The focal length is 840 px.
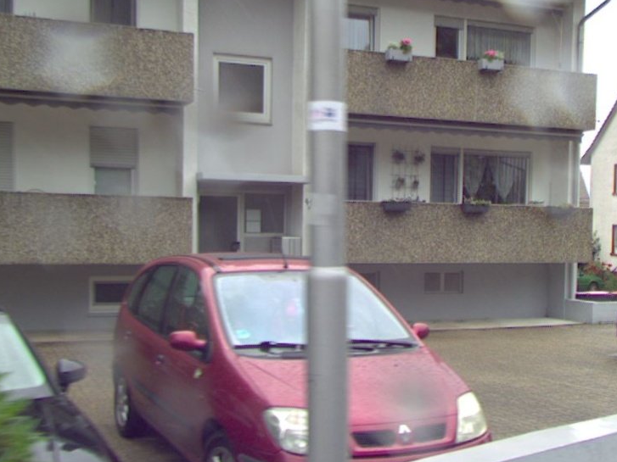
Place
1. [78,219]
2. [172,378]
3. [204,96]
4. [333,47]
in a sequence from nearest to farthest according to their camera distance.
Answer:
[333,47]
[172,378]
[78,219]
[204,96]

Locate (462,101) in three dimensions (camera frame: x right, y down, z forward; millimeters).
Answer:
(3041, -2455, 16826)

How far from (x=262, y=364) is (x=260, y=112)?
12.5m

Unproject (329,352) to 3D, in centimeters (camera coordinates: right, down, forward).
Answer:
(13, 74, 529)

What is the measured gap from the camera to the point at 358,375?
494 centimetres

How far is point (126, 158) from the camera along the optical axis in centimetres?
1609

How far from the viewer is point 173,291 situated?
20.6 feet

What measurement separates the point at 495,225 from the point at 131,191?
730 centimetres

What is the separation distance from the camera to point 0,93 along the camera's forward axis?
13951 mm

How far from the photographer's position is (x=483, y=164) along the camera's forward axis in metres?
22.3

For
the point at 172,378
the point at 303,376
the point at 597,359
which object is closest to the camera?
the point at 303,376

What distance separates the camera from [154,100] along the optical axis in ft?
48.7

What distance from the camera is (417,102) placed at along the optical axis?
16.5 m

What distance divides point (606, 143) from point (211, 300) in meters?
37.6

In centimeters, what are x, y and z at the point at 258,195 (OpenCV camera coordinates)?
(-100, -68, 1709)

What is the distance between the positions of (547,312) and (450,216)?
14.5 ft

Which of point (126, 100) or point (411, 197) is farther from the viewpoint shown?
point (411, 197)

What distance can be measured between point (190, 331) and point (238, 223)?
11.5m

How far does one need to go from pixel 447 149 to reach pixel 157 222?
279 inches

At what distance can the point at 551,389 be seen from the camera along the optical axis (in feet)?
31.7

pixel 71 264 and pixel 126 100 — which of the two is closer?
pixel 126 100

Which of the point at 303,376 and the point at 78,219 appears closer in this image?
the point at 303,376

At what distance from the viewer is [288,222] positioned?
679 inches
